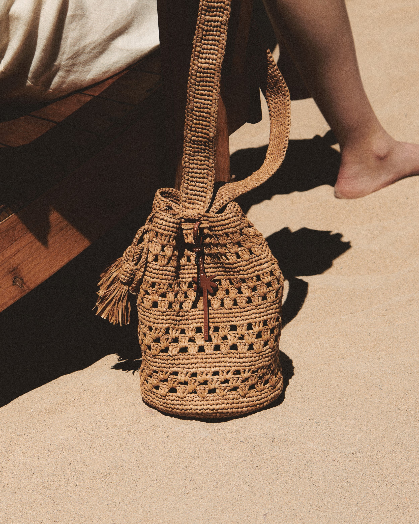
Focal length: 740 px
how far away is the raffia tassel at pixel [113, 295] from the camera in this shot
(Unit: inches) 37.7
